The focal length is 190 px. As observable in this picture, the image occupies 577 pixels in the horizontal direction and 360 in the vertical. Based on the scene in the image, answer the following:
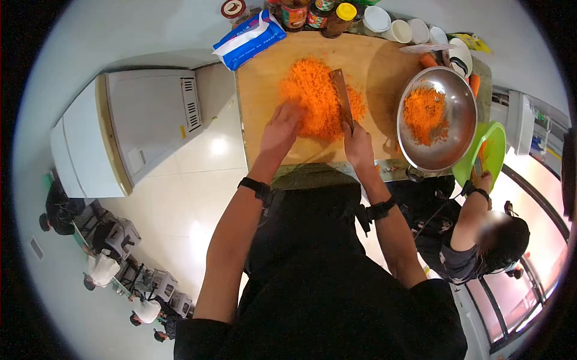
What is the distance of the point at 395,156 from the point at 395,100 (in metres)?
0.207

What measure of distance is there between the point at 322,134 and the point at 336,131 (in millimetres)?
43

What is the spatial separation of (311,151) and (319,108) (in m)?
0.144

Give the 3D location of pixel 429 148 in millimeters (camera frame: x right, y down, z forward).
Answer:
(508, -100, 554)

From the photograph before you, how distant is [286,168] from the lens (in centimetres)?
61.4

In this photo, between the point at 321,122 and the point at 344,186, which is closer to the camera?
the point at 321,122

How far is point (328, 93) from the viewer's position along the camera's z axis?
0.476 m

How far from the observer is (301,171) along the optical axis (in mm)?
621

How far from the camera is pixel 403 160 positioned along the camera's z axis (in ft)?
1.988

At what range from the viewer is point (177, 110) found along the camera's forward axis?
0.867 m

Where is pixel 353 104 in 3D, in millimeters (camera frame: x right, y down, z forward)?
(171, -207, 494)

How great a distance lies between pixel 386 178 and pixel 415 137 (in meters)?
0.201

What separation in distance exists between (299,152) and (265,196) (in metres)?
0.237

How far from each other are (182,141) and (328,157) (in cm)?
84.6

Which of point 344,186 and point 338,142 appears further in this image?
point 344,186

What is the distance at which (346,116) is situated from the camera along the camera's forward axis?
0.470 metres

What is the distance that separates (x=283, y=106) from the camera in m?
0.447

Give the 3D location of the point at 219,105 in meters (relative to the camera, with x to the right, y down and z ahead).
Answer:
(-0.539, -0.504, 1.190)

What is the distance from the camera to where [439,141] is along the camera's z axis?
1.760ft

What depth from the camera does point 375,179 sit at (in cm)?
41.8
